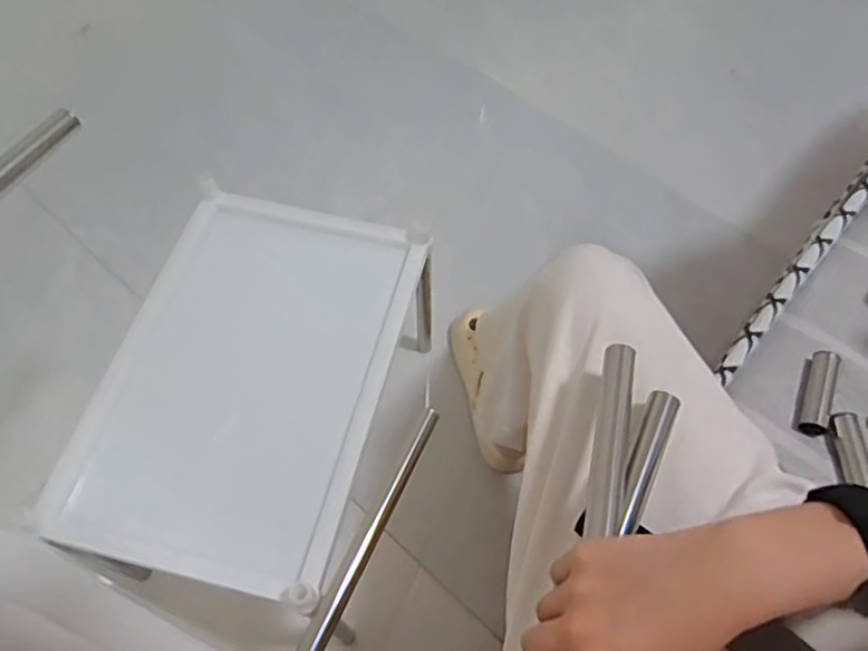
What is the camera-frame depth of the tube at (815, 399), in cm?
59.0
